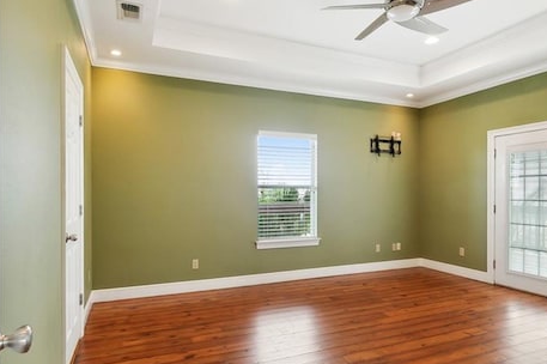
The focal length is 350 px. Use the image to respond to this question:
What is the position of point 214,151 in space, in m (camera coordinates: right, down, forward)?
(-0.77, -0.39, 4.67)

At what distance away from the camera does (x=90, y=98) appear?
406cm

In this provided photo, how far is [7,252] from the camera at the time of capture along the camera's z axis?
1.31 m

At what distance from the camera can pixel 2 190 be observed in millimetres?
1265

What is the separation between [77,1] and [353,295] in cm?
410

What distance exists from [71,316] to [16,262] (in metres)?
1.53

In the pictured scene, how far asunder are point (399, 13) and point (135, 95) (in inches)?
120

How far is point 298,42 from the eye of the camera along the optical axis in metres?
4.54

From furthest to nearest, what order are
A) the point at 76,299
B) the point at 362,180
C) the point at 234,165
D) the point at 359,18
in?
1. the point at 362,180
2. the point at 234,165
3. the point at 359,18
4. the point at 76,299

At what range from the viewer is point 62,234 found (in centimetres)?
233

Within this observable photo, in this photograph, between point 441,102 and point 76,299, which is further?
point 441,102

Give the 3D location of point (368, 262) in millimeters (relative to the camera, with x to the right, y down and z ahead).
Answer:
(1536, 1318, 5627)

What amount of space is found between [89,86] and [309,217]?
130 inches

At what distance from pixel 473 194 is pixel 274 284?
3244mm

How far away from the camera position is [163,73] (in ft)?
14.7

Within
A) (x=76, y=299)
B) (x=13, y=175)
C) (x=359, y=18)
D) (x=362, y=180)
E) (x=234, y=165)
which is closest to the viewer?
(x=13, y=175)

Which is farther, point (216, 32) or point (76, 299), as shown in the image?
point (216, 32)

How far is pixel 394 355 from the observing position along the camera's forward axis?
108 inches

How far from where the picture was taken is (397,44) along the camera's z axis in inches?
180

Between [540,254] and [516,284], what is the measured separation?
1.67ft

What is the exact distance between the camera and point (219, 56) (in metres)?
4.14

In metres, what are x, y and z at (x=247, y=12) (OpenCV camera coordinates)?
(-0.27, -1.77, 3.77)

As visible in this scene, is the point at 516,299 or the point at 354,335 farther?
the point at 516,299
